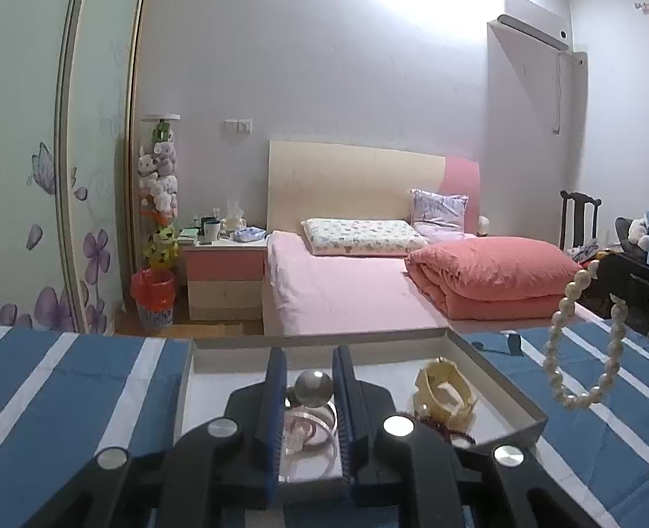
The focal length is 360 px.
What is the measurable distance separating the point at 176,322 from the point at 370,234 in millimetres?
1211

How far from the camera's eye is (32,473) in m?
0.186

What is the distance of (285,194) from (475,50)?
70.77 inches

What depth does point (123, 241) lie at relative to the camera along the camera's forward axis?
1.983 m

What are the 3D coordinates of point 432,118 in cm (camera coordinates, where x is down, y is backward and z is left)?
(-99.9, -228.6, -74.9)

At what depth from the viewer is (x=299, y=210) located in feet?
7.230

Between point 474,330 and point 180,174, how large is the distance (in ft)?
6.019

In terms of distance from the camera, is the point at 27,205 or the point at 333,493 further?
the point at 27,205

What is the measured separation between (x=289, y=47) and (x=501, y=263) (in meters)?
1.763

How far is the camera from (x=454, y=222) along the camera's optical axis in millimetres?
2276

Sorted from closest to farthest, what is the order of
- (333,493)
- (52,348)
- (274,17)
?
(333,493) → (52,348) → (274,17)

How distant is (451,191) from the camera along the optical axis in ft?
7.730

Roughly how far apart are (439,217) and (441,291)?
98.7cm

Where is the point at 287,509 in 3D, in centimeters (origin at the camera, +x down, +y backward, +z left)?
(17.7, -21.8, 2.5)

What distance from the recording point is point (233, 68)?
1.957 meters

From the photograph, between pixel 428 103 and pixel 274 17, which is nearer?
pixel 274 17

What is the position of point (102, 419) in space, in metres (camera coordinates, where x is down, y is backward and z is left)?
(0.147, -0.274, 0.209)

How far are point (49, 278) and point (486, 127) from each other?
2806 millimetres

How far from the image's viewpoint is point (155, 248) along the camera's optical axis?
1.948 m

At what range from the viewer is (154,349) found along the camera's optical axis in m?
0.405

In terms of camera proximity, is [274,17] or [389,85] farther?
[389,85]

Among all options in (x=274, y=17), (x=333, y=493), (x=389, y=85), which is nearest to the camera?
(x=333, y=493)

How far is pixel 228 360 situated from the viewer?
0.386 meters
